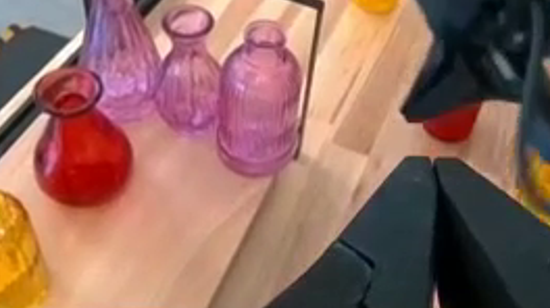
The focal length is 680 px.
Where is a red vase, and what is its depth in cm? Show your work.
Pixel: (84, 150)
Endpoints: (42, 136), (126, 136)
Apparent size = 126 − 42 = 84 px
Physical size ≈ 5.6 cm
Depth = focal length × physical size ÷ apparent size = 680 × 5.6 ÷ 84 = 45.3 cm
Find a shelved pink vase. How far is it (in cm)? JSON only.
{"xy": [190, 71], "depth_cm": 51.3}
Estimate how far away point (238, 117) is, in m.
0.506
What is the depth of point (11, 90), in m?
1.649
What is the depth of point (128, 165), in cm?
50.8
